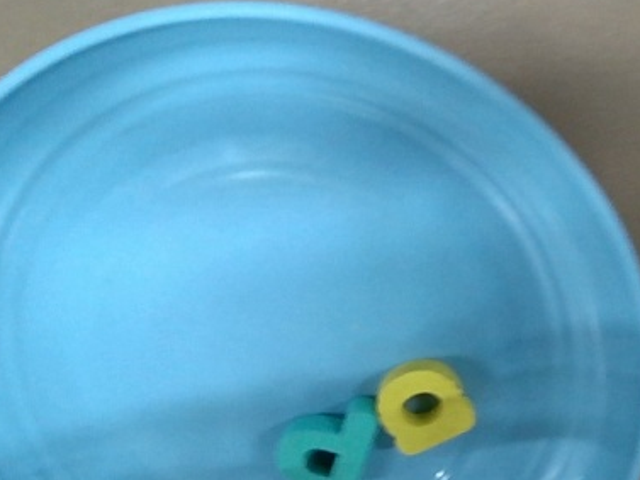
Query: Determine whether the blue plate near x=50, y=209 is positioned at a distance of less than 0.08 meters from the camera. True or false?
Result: false
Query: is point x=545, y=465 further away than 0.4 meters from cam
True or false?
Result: false
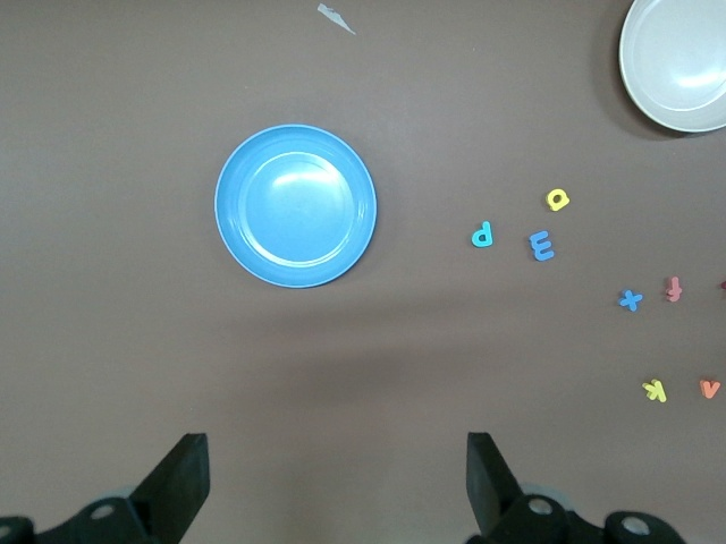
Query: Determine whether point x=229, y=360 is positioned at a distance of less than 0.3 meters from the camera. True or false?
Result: false
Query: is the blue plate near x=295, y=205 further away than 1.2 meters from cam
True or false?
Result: false
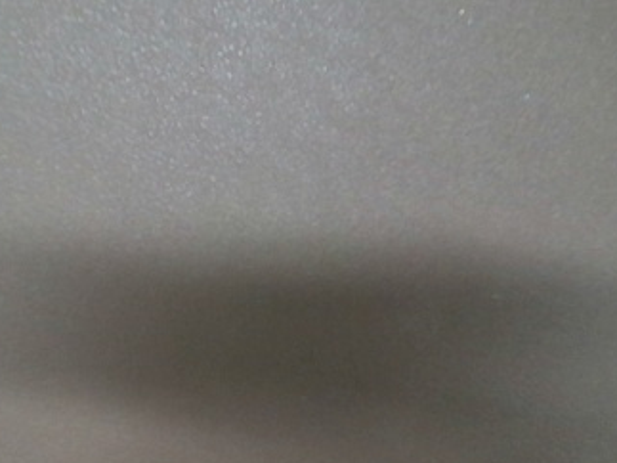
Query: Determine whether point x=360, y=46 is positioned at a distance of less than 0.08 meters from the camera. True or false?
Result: false
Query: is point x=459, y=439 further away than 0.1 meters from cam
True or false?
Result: true
